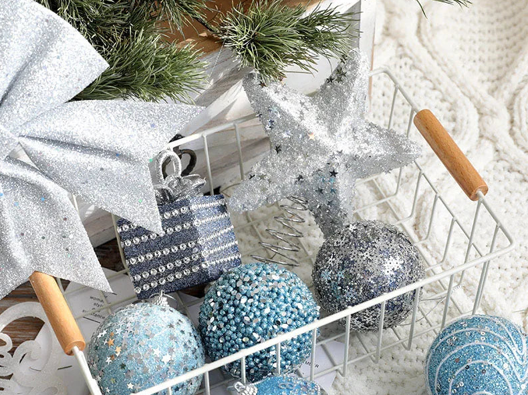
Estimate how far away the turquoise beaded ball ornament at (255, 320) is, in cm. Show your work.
Edges: (199, 316), (319, 316)
Physical size ≈ 11.0 cm
Apparent size = 319 - 199 = 120 px
Focal length ≈ 840 px
Distance from the camera = focal length · physical size / apparent size = 840 · 11.0 / 120 = 77.0 cm
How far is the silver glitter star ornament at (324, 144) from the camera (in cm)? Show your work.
Edges: (361, 53), (233, 209)
Physical size ≈ 19.7 cm
Apparent size = √((361 - 233)² + (209 - 53)²) = 202 px
Distance from the camera = focal length · physical size / apparent size = 840 · 19.7 / 202 = 81.9 cm
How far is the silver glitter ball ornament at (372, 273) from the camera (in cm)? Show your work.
Edges: (311, 275), (425, 275)
Physical size ≈ 10.7 cm
Apparent size = 425 - 311 = 114 px
Distance from the camera = focal length · physical size / apparent size = 840 · 10.7 / 114 = 78.8 cm
